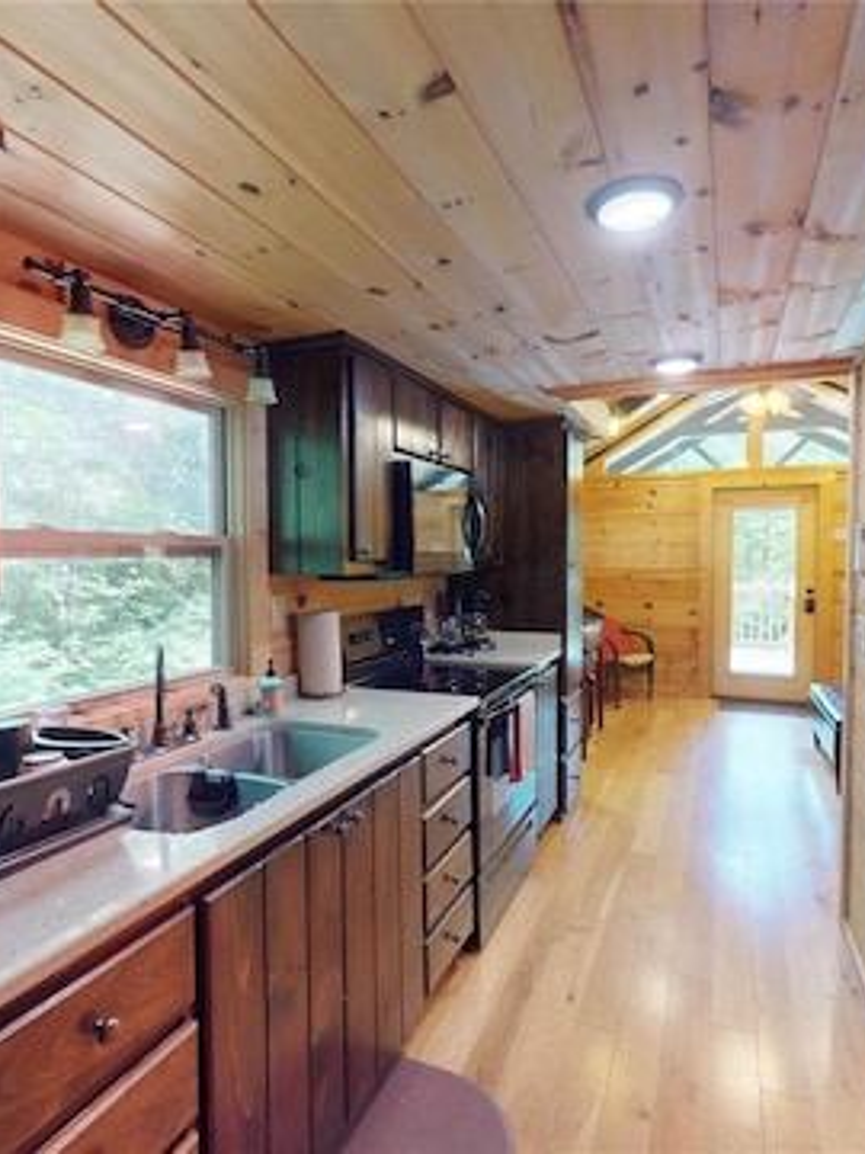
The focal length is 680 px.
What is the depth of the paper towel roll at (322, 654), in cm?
257.2
